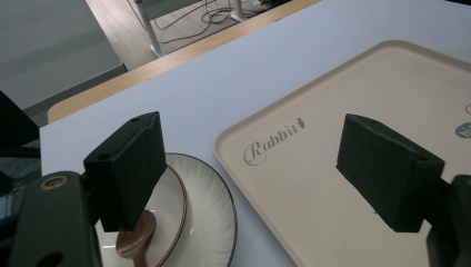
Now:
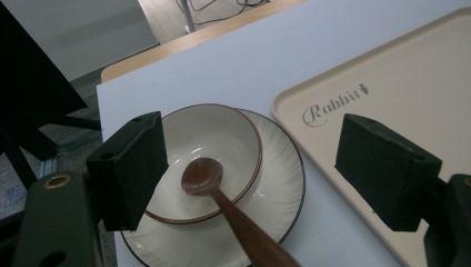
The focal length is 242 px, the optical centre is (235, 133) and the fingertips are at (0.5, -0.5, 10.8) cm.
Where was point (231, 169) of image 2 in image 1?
[169, 219]
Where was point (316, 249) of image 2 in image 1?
out of view
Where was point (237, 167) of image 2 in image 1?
[174, 215]
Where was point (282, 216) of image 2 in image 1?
[217, 266]
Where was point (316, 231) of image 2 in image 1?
out of view
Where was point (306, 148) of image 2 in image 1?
[245, 189]
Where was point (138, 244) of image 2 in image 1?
out of view
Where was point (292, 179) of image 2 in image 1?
[227, 226]
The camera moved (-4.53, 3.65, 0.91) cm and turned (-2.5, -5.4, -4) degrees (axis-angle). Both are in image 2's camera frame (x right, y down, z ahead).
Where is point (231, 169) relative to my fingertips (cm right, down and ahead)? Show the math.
In image 1: (169, 219)
Lens distortion: small
Without the rotation = (169, 219) rotated by (2.5, 5.4, 4) degrees = (188, 202)
Shift in x = 188 - 231 = -43 px
Pixels from centre = 188 - 235 = -47 px
Depth = (focal length · move right - pixels from centre · move ahead) / shift = (242 · (-4.53) - (-47) · 0.91) / (-43) = (-1096.26 - (-42.77)) / (-43) = -1053.49 / (-43) = 24.5 cm
Right of the camera = (x - centre x) · depth / focal length = (231 - 235) · 24.5 / 242 = -0.4 cm
Down from the camera = (y - centre y) · depth / focal length = (169 - 133) · 24.5 / 242 = 3.6 cm
Offset = (right, down, depth) - fingertips = (-0.4, 3.6, 24.5) - (0.5, -0.5, 10.8) = (-0.9, 4.1, 13.7) cm
Between the fingers? no
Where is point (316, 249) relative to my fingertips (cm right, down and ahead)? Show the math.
In image 1: out of view, so can't triangulate
Depth ≈ 20.7 cm
Right of the camera = (x - centre x) · depth / focal length = (316 - 235) · 20.7 / 242 = 6.9 cm
Down from the camera = (y - centre y) · depth / focal length = (249 - 133) · 20.7 / 242 = 9.9 cm
Offset = (right, down, depth) - fingertips = (6.9, 9.9, 20.7) - (0.5, -0.5, 10.8) = (6.4, 10.4, 9.9) cm
Between the fingers? no
